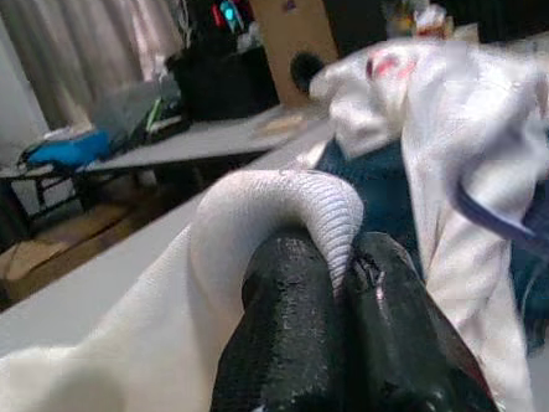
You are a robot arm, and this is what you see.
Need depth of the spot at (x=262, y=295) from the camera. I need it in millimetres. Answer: 70 mm.
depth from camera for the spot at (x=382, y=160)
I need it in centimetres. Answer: 40.7 cm.
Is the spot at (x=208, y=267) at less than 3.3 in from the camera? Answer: Nope.
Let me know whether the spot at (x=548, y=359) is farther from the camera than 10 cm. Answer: Yep.
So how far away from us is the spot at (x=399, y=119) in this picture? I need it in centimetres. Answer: 40.0 cm.
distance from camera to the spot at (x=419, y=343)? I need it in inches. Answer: 2.4 in.
